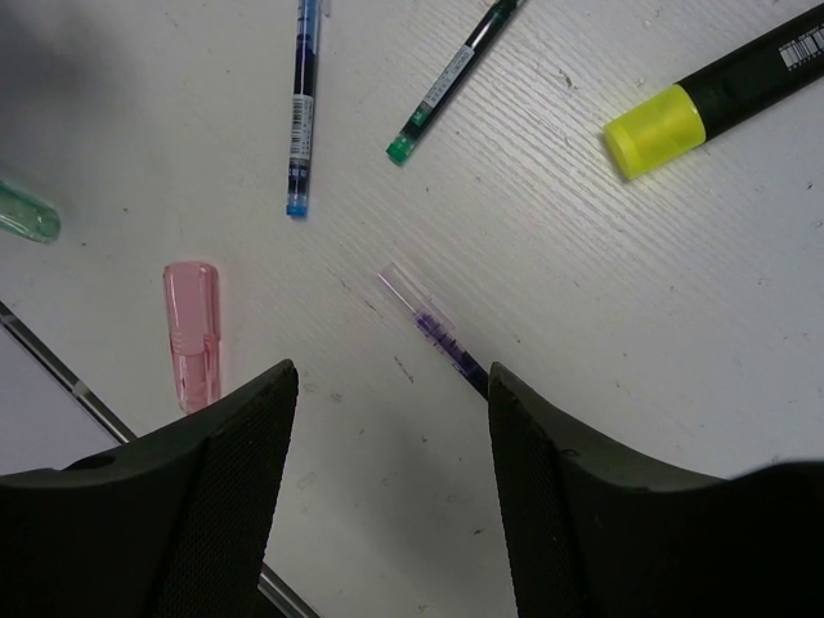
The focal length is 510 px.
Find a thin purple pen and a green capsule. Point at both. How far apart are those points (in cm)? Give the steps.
Thin purple pen: at (444, 337), depth ≈ 24.7 cm
Green capsule: at (26, 213), depth ≈ 28.5 cm
Offset in the image plane ≈ 24.6 cm
Depth offset = 28.5 − 24.7 = 3.8 cm
Straight-line distance = √(offset in the image plane² + depth offset²) = √(24.6² + 3.8²) = 24.9 cm
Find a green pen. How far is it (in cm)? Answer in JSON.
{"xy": [444, 84], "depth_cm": 22.7}
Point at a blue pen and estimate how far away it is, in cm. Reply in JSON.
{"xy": [303, 110], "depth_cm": 24.2}
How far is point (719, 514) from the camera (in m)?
0.042
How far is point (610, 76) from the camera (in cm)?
21.9
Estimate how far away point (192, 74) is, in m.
0.259
